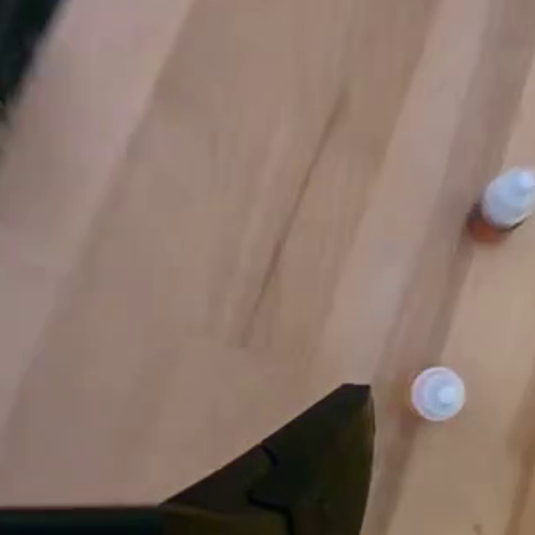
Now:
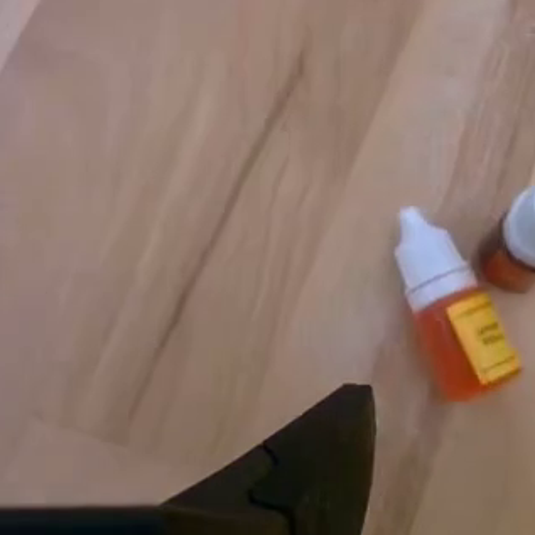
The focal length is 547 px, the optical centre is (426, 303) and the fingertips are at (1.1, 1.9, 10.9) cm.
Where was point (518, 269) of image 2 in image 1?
[492, 230]
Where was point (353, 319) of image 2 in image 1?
[387, 272]
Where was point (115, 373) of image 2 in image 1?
[237, 306]
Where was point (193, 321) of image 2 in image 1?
[283, 272]
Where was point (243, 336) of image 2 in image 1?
[316, 284]
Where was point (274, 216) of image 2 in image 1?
[332, 200]
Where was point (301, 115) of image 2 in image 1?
[346, 127]
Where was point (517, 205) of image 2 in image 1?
[490, 188]
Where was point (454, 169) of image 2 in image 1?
[449, 163]
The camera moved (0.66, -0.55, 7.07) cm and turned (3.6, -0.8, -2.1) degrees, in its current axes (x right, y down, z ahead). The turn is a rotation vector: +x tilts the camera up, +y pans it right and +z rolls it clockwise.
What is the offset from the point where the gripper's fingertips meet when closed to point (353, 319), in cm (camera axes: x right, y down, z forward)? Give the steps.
In image 1: (387, 272)
Lens distortion: small
Corrected for the turn = (387, 272) rotated by (-3.6, 0.8, 2.1) degrees = (395, 305)
Disparity in x = 395 - 353 = 42 px
Pixels from centre = 395 - 426 = -31 px
Depth = (focal length * move right - pixels from centre * move ahead) / disparity = (547 * 0.66 - (-31) * 7.07) / 42 = (361.02 - (-219.17)) / 42 = 580.19 / 42 = 13.8 cm
Right of the camera = (x - centre x) * depth / focal length = (353 - 426) * 13.8 / 547 = -1.8 cm
Down from the camera = (y - centre y) * depth / focal length = (319 - 303) * 13.8 / 547 = 0.4 cm
Offset = (right, down, depth) - fingertips = (-1.8, 0.4, 13.8) - (1.1, 1.9, 10.9) = (-2.9, -1.5, 2.9) cm
Between the fingers? no
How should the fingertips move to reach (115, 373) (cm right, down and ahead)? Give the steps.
In image 1: (237, 306)
Lens distortion: small
Corrected for the turn = (237, 306) rotated by (-3.6, 0.8, 2.1) degrees = (245, 334)
Disparity in x = 245 - 115 = 130 px
Pixels from centre = 245 - 426 = -181 px
Depth = (focal length * move right - pixels from centre * move ahead) / disparity = (547 * 0.66 - (-181) * 7.07) / 130 = (361.02 - (-1279.67)) / 130 = 1640.69 / 130 = 12.6 cm
Right of the camera = (x - centre x) * depth / focal length = (115 - 426) * 12.6 / 547 = -7.2 cm
Down from the camera = (y - centre y) * depth / focal length = (373 - 303) * 12.6 / 547 = 1.6 cm
Offset = (right, down, depth) - fingertips = (-7.2, 1.6, 12.6) - (1.1, 1.9, 10.9) = (-8.3, -0.3, 1.7) cm
Between the fingers? no
